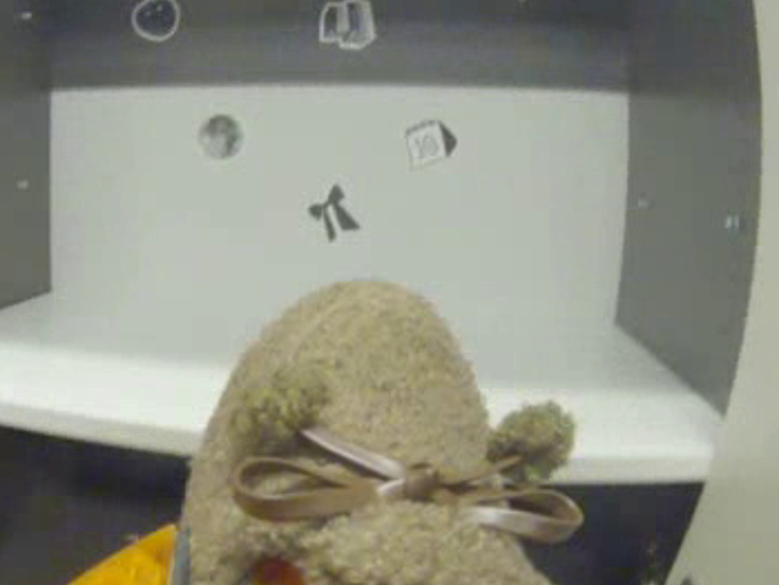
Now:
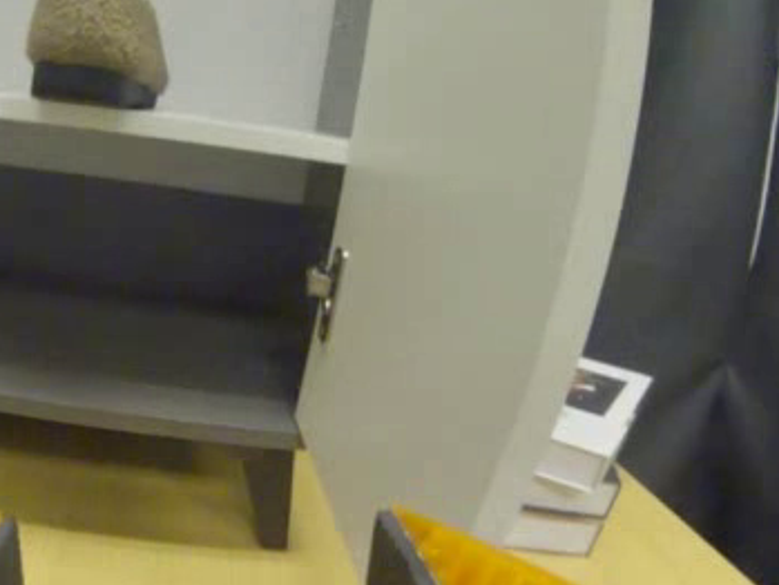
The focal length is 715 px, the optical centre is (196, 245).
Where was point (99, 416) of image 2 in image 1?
out of view
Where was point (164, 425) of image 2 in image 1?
out of view
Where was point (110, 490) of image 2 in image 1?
out of view
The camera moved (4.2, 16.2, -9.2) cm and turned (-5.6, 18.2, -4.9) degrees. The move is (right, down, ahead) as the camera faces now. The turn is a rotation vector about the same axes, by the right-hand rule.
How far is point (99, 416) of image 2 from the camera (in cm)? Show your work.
Same point in image 1: out of view, so can't triangulate
Depth by eye ≈ 42.8 cm
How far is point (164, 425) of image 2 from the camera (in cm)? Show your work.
Same point in image 1: out of view, so can't triangulate
Depth by eye ≈ 43.0 cm
